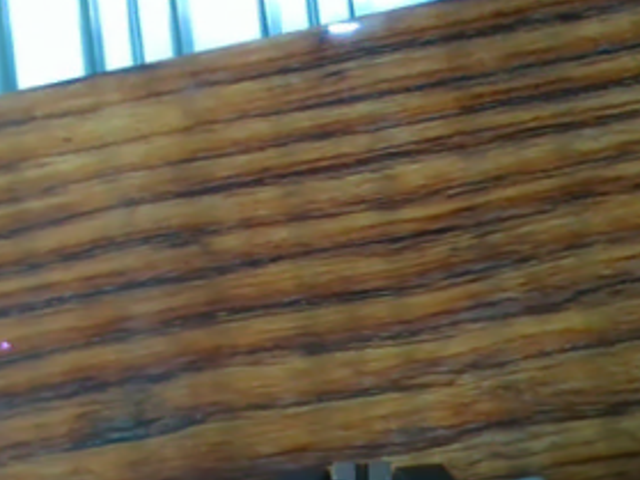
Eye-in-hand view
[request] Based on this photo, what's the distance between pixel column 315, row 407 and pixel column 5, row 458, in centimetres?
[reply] 13.5
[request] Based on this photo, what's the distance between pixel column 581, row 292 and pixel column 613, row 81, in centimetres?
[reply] 9.2
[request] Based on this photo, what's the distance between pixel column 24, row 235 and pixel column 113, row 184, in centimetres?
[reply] 4.5
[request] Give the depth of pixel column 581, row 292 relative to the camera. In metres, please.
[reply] 0.435
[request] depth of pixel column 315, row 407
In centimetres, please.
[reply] 44.6
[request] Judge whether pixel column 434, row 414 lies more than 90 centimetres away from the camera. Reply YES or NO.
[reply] NO
